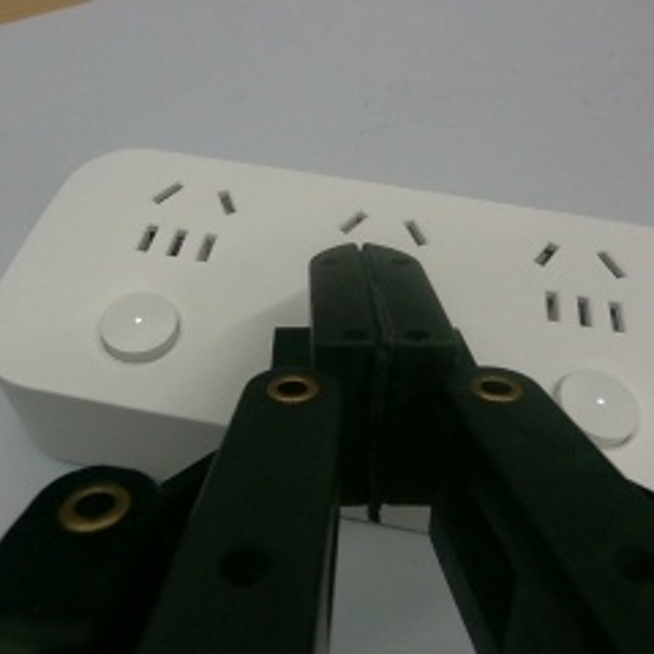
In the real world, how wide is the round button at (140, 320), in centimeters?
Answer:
Maybe 1.4 centimeters.
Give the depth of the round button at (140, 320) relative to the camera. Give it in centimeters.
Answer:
11.0 centimeters, roughly.
